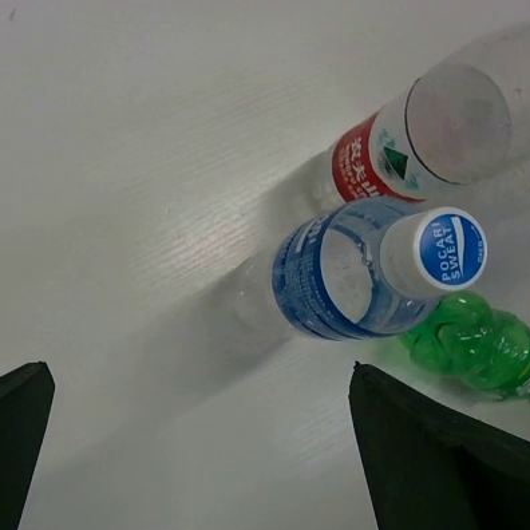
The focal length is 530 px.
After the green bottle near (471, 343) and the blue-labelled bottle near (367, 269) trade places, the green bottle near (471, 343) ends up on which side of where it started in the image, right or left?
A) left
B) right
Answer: A) left
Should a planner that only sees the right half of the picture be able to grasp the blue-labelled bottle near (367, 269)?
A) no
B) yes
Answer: B) yes
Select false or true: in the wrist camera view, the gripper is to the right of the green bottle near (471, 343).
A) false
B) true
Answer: A) false
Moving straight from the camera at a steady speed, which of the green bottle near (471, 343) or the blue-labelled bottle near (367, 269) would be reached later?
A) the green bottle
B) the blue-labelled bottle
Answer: A) the green bottle
